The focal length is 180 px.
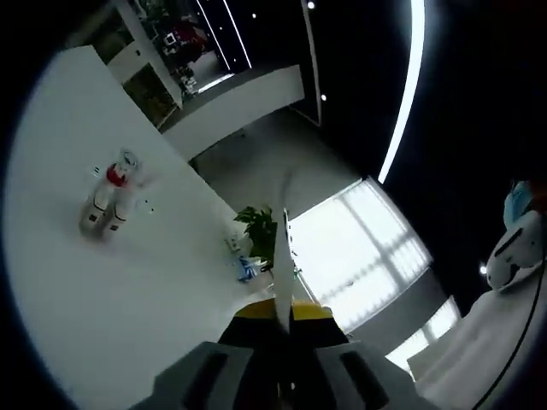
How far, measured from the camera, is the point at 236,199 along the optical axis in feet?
9.120

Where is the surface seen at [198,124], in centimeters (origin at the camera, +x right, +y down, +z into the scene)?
(-120.1, -133.2, 216.1)

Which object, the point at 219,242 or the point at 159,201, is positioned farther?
the point at 219,242

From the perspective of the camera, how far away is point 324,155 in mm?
2844

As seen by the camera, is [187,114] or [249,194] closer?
[187,114]

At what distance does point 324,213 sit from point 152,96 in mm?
3489

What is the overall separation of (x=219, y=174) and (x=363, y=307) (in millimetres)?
3085

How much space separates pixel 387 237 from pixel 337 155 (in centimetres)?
153.2

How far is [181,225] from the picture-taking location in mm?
586

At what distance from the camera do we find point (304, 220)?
251.9 cm

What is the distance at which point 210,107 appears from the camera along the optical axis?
2043 mm

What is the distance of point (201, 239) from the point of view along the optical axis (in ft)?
2.235

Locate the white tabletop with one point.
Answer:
(128, 290)

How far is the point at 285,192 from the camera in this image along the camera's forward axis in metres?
2.690

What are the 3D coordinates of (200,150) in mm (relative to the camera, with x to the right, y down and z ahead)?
(-1292, -1043, 2521)

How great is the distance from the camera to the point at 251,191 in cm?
278.4

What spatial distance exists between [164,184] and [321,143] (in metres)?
2.876

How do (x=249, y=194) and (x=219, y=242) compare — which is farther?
(x=249, y=194)
